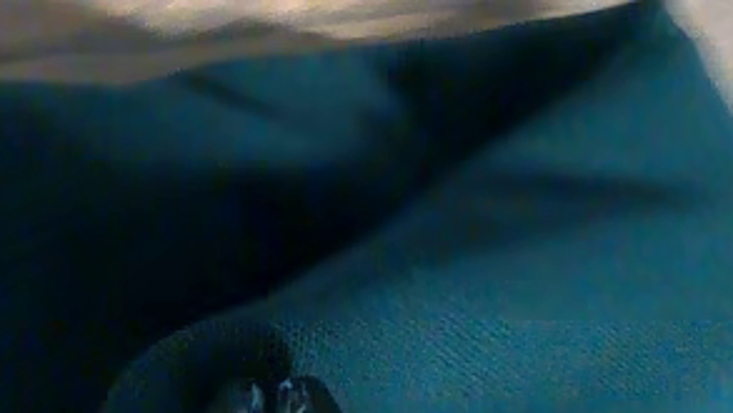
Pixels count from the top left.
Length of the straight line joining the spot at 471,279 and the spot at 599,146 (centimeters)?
~5.0 centimeters
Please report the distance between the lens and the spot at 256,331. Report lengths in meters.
~0.099 meters
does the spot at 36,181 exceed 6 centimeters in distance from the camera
yes
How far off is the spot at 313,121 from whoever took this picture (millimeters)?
~153 millimeters
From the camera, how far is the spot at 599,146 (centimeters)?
~15.7 centimeters
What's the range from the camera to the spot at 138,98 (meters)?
~0.140 meters
